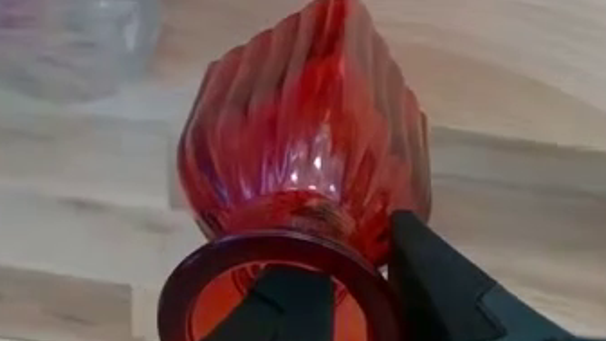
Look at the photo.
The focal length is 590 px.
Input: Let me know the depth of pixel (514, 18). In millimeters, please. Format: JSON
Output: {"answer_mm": 201}
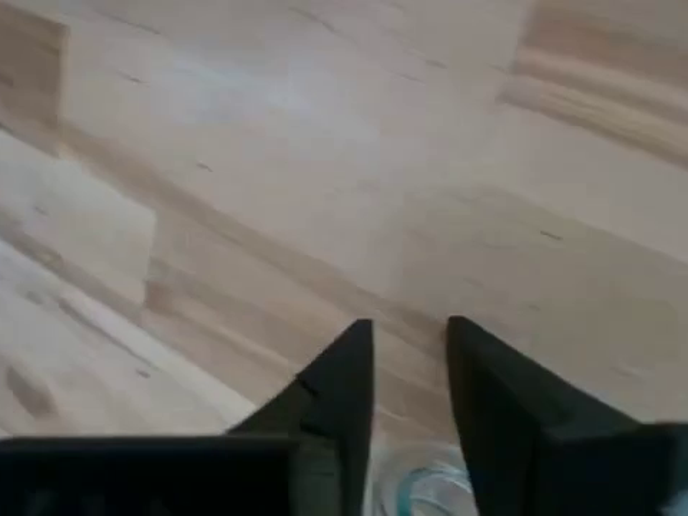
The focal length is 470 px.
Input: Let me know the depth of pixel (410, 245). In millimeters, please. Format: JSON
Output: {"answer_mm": 113}
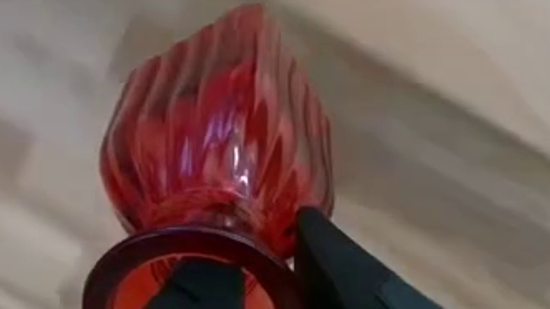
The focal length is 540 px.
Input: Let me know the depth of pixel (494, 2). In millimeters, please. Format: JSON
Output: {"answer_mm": 236}
